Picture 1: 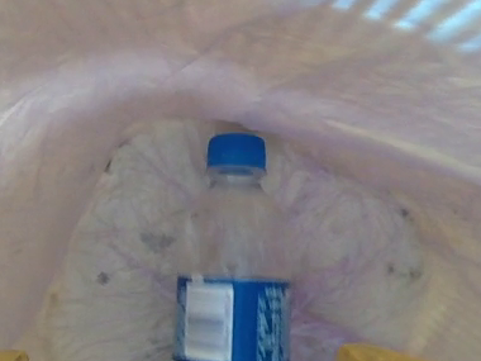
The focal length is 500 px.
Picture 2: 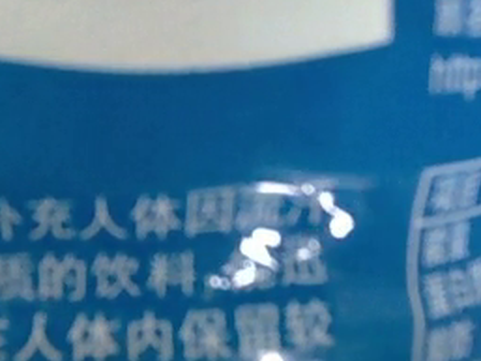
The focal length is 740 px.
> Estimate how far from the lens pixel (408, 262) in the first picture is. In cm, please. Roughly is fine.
29 cm.
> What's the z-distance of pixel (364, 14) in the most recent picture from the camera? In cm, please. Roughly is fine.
5 cm.
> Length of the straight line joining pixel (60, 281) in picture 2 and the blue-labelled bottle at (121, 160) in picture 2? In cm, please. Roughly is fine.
1 cm.
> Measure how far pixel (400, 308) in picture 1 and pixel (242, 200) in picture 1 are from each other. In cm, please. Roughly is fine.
12 cm.
